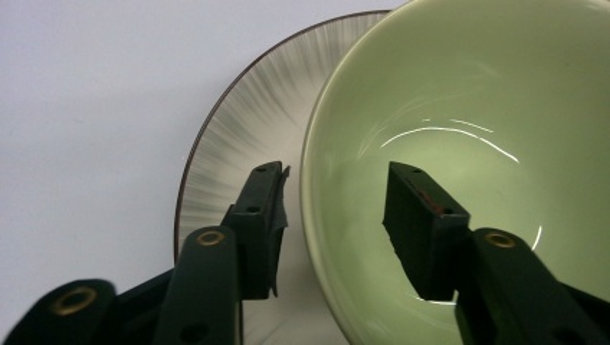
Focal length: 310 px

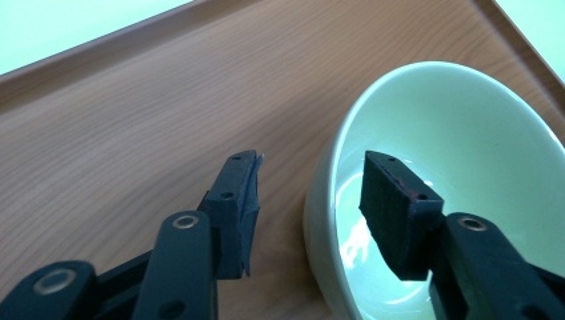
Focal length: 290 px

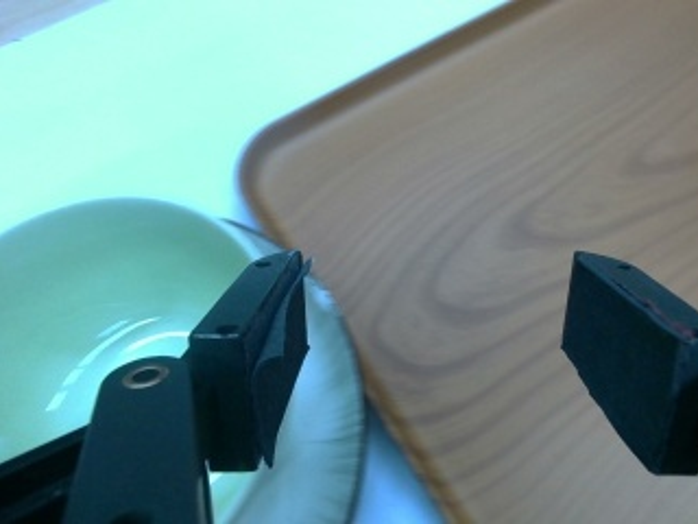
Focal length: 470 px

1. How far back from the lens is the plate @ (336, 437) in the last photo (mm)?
About 158 millimetres.
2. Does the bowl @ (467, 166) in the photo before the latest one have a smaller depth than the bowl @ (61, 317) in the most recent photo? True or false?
True.
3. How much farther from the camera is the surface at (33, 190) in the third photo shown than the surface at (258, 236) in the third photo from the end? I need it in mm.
182 millimetres.
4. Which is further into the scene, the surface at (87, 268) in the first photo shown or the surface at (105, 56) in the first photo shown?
The surface at (105, 56) in the first photo shown.
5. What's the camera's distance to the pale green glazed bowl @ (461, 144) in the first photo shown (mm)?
About 136 millimetres.
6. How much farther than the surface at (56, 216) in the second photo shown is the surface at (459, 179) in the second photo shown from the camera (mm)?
About 42 millimetres.
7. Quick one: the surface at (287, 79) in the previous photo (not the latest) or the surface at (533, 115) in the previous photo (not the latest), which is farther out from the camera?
The surface at (287, 79) in the previous photo (not the latest).
